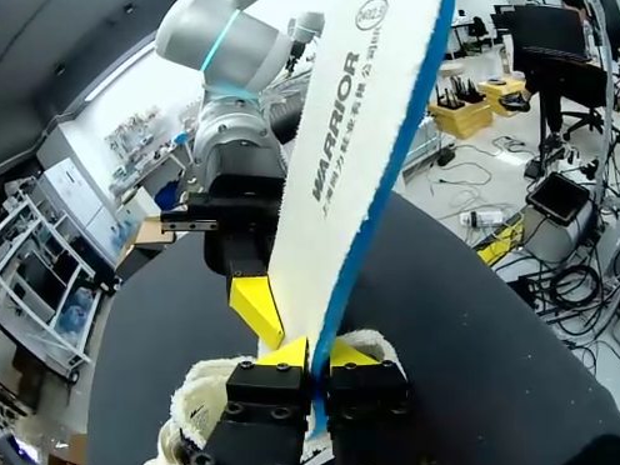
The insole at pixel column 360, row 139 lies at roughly 2.9 in from the camera.
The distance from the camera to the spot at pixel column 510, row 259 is 33.6 in.
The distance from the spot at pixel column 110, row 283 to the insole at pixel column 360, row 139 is 147.7 in.
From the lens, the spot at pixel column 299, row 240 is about 4.3 in away.
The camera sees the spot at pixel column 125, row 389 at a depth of 11.7 in.
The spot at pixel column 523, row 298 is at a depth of 27.1 in.
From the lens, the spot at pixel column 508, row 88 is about 63.4 in away.
